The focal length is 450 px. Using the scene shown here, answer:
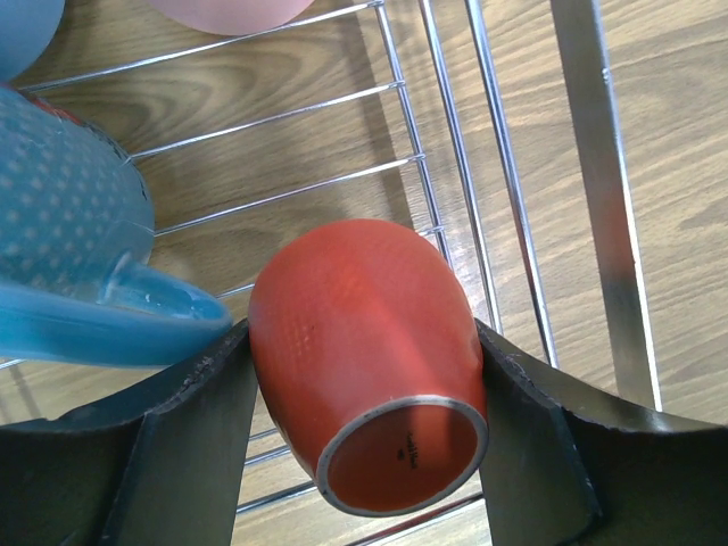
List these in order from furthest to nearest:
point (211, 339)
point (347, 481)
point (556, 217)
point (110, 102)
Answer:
1. point (556, 217)
2. point (110, 102)
3. point (211, 339)
4. point (347, 481)

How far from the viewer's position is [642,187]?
0.220 m

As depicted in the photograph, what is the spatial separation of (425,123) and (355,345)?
132 millimetres

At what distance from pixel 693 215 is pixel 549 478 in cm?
21.3

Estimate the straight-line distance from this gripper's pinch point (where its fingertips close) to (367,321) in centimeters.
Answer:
4.5

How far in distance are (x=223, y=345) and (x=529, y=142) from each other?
0.167 m

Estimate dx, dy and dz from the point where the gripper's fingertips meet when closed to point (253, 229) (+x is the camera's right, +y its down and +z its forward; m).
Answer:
(-0.049, -0.038, 0.047)

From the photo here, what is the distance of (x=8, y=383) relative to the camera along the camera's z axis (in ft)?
0.623

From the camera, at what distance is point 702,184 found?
225mm

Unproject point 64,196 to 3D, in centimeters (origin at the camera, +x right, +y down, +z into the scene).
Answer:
(-7.9, -2.1, 11.4)

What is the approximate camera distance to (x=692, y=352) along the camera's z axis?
23.9 cm

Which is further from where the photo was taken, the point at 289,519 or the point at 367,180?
the point at 289,519

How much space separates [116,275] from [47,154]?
36mm

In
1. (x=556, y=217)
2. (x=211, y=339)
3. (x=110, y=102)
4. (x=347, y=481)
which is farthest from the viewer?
(x=556, y=217)

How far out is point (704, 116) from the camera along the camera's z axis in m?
0.219

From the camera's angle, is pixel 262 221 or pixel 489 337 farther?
pixel 262 221

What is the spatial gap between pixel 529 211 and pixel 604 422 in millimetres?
164

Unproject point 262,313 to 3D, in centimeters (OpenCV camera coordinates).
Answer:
(-2.9, 1.0, 12.3)

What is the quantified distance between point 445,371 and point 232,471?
5.9 cm

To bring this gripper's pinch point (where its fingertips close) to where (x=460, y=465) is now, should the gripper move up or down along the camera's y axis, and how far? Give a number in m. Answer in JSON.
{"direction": "down", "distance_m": 0.029}

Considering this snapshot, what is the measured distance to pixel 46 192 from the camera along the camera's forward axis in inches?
4.32

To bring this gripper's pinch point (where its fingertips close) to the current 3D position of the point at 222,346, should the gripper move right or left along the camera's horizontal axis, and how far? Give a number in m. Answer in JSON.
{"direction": "left", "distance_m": 0.036}

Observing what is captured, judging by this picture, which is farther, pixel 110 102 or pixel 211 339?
pixel 110 102

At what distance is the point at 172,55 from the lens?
18.0 cm

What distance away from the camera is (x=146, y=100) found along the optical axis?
183mm

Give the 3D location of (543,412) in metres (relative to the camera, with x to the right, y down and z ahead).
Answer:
(0.031, 0.024, 0.079)

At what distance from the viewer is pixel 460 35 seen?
196mm
